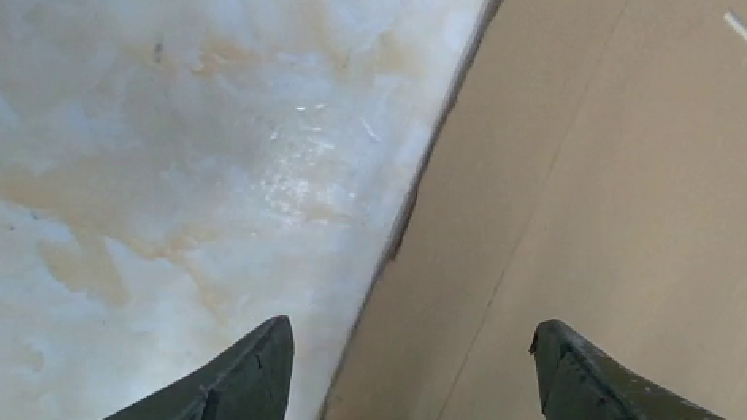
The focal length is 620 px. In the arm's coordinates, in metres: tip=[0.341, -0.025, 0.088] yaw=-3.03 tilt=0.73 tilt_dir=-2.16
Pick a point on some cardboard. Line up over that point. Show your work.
Cardboard: at (643, 184)
Going straight down, the gripper lands at: (312, 248)
Offset right in the image ≈ 0.163 m
Offset up in the image ≈ 0.003 m
Image right, in the arm's axes = (cos(yaw), sin(yaw)) = (cos(-3.03), sin(-3.03)) = (-0.994, -0.111)
Image up, in the arm's axes = (-sin(yaw), cos(yaw)) = (0.111, -0.994)
Move = offset right · image right + offset up · image up = 0.163 · (-0.994, -0.111) + 0.003 · (0.111, -0.994) = (-0.162, -0.021) m
New position = tip + move = (0.341, -0.025) + (-0.162, -0.021) = (0.179, -0.046) m
Length of the move = √((-0.162)² + (-0.021)²) = 0.163 m
Lined up before moving (within 0.02 m)? 0.163 ≥ 0.02, so no
